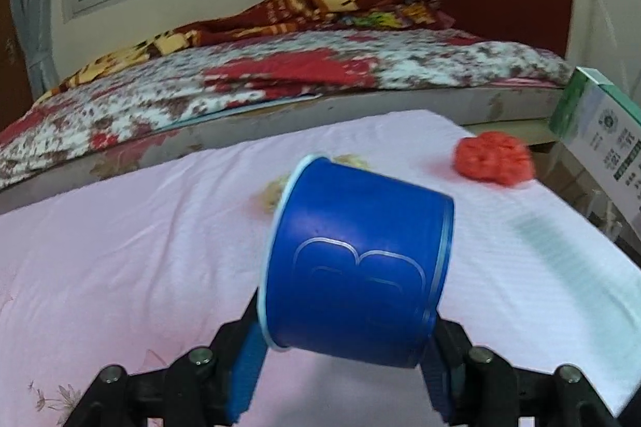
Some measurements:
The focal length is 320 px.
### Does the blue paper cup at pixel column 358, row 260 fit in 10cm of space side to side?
Yep

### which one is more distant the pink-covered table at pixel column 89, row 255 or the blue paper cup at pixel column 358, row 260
I'd go with the pink-covered table.

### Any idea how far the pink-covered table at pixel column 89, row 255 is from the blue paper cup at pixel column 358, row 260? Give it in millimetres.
roughly 351mm

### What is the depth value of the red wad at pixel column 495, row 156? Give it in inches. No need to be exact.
Its depth is about 14in.

